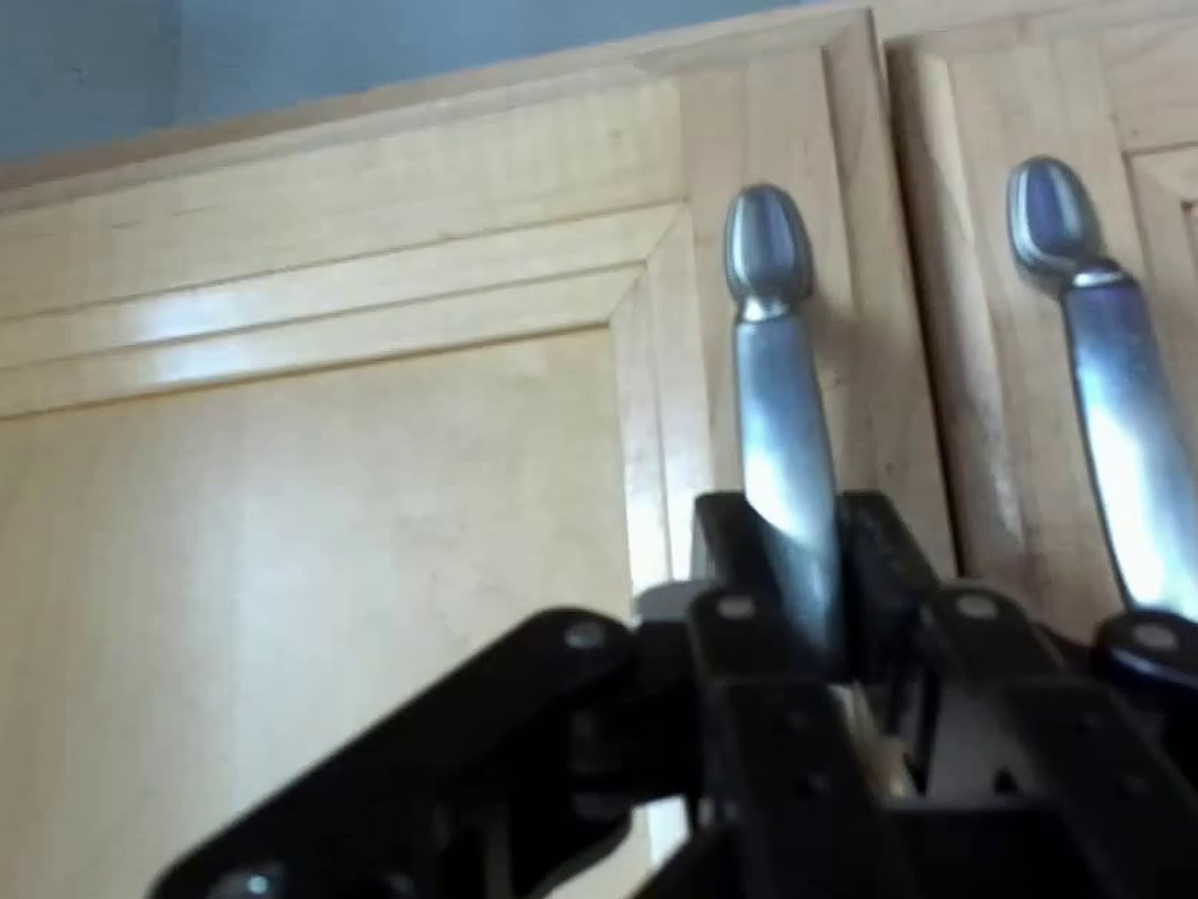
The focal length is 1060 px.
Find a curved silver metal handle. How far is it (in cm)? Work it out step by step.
Location: (789, 476)
Edge pixels: (739, 432), (826, 423)
Apparent span = √((826 - 739)² + (432 - 423)²) = 87 px
True span ≈ 1.4 cm
Depth = focal length × true span / apparent span = 1060 × 1.4 / 87 = 17.1 cm
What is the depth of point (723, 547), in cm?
14.7
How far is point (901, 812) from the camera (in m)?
0.095
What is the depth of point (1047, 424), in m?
0.180
